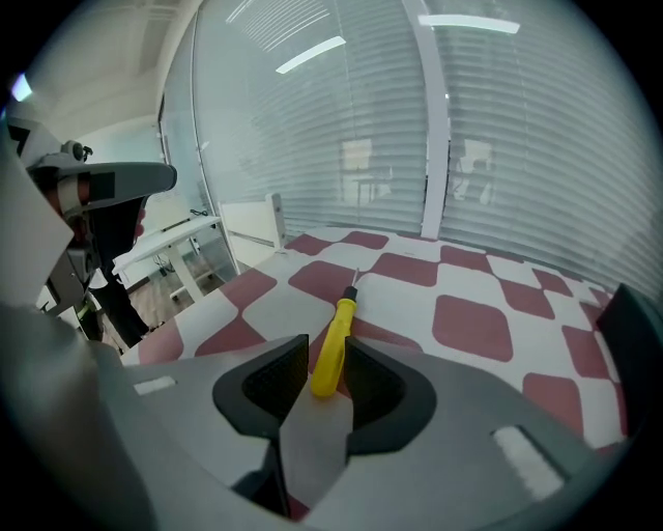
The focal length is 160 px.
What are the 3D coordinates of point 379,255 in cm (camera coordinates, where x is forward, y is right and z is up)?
(23.7, 7.4, 1.2)

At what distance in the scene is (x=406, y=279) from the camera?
182 millimetres

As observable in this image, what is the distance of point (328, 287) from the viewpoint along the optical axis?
184 mm

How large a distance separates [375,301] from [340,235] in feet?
0.613

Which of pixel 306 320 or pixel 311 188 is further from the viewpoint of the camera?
pixel 311 188

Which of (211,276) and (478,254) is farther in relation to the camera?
(211,276)

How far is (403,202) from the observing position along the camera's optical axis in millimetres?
288

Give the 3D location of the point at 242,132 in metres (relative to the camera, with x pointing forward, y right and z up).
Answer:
(0.400, -0.303, 0.447)

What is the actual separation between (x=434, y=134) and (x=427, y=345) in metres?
0.301

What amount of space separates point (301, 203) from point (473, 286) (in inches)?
16.85

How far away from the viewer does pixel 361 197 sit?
33.2cm

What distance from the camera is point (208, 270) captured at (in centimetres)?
154.0

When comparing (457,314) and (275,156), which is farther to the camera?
(275,156)

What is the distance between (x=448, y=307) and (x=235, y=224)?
569mm

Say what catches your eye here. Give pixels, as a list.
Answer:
- yellow-handled screwdriver (335, 348)

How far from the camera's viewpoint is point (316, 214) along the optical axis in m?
0.422

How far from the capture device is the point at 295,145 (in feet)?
1.126

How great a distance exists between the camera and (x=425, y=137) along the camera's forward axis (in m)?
0.204
